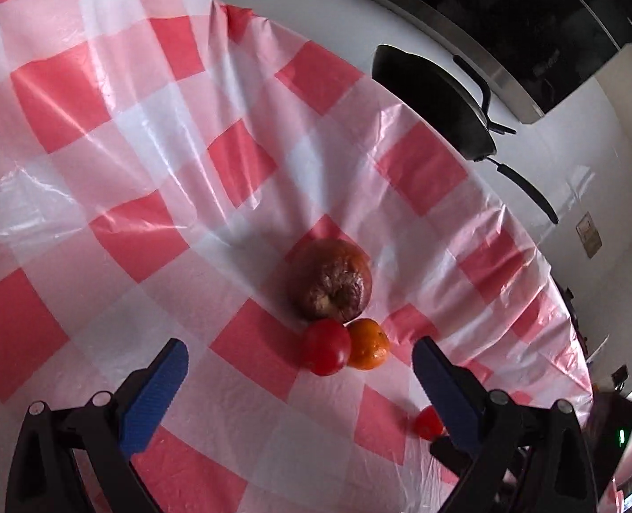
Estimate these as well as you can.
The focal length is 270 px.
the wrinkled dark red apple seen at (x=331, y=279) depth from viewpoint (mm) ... 181
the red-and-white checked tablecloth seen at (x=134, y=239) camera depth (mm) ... 152
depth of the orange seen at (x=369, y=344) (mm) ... 188
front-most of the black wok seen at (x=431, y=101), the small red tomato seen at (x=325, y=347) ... small red tomato
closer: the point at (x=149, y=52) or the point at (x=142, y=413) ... point at (x=142, y=413)
